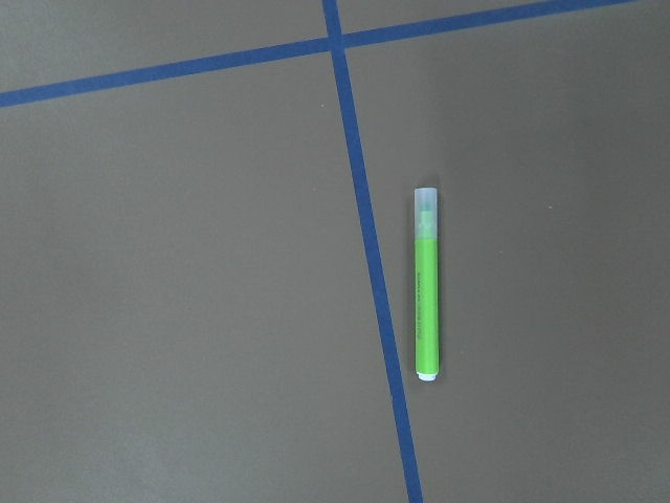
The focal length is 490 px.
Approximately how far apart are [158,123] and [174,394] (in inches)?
7.71

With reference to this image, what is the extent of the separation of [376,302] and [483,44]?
0.202 metres

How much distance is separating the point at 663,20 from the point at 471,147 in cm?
16.9

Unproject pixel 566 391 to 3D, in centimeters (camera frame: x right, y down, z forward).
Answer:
(17.0, 10.1, 35.6)

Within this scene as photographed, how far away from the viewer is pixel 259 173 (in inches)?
13.80

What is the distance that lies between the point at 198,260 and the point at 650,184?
13.15 inches

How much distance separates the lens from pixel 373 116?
351 mm

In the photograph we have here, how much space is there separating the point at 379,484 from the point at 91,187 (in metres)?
0.300

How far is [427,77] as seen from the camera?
35.1cm

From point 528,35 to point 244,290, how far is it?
27.7 cm

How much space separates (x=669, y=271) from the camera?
1.166 feet

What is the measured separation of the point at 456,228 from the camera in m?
0.353

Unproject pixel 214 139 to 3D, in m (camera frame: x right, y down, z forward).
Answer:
(-0.087, -0.082, 0.349)

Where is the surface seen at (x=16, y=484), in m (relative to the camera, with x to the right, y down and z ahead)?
(-0.233, 0.169, 0.352)

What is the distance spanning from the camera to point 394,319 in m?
0.354

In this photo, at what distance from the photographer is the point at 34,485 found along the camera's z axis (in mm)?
352

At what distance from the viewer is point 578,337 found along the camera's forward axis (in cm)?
35.5

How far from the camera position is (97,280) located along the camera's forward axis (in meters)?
0.350
